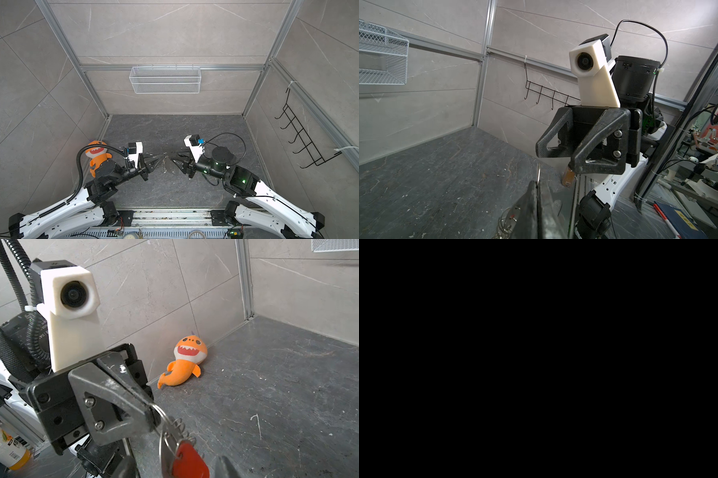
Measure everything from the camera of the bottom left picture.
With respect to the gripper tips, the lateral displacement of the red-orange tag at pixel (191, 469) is 0.012 meters right.
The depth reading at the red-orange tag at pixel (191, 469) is 0.128 meters.
